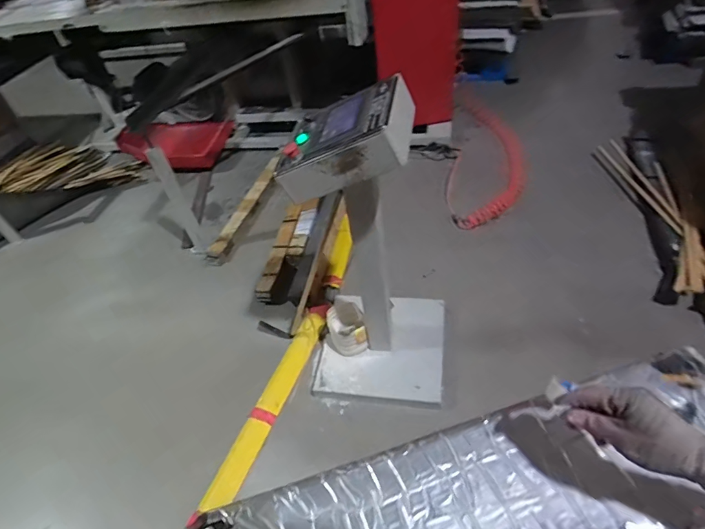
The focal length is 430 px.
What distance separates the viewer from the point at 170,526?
1.405 metres

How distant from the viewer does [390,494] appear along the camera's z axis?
540 millimetres

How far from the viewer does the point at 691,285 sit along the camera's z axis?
161.2 cm

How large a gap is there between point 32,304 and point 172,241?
33.26 inches

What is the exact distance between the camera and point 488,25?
98.46 inches

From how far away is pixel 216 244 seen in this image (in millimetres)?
2066

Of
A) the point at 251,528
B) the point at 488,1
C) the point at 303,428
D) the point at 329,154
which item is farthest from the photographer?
the point at 488,1

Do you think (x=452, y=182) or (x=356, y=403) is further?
(x=452, y=182)

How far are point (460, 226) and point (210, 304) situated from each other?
1.205 meters

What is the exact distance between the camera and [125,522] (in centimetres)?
134.5

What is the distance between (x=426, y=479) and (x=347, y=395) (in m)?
0.969

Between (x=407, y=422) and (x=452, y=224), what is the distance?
1.006 metres

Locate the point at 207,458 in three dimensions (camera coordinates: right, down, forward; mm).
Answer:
(-539, 723, 1568)

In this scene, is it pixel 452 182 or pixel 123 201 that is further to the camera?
pixel 123 201

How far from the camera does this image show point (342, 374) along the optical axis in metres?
1.555

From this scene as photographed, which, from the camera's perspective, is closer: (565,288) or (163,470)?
(163,470)

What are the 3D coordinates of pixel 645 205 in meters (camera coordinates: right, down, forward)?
(1.299, -0.258, 1.986)

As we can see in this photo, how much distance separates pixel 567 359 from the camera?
1.781 m

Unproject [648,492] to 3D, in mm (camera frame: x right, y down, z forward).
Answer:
(349, 270, 514)

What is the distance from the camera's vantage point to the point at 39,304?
7.671 ft

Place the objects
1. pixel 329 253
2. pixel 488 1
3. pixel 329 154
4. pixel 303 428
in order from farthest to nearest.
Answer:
1. pixel 488 1
2. pixel 329 253
3. pixel 303 428
4. pixel 329 154

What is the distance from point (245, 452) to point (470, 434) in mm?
1078

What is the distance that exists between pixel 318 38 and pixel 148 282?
1448mm
